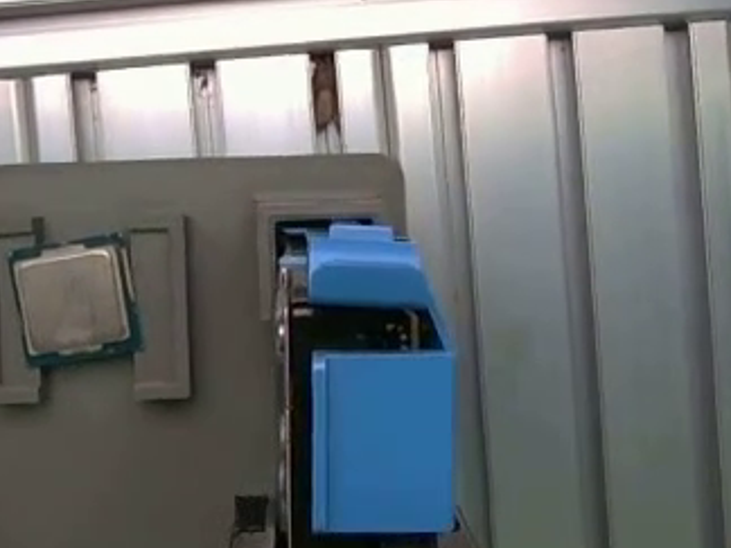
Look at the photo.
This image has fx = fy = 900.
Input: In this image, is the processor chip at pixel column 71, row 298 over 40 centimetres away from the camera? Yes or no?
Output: No
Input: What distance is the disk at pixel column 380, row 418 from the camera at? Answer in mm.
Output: 122 millimetres
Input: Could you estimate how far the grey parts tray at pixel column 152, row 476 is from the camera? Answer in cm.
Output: 29.5 centimetres
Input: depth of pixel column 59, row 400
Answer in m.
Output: 0.289 metres
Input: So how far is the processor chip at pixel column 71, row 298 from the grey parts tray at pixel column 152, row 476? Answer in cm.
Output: 6.6 centimetres
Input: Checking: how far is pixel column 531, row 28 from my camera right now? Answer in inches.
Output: 11.6 inches
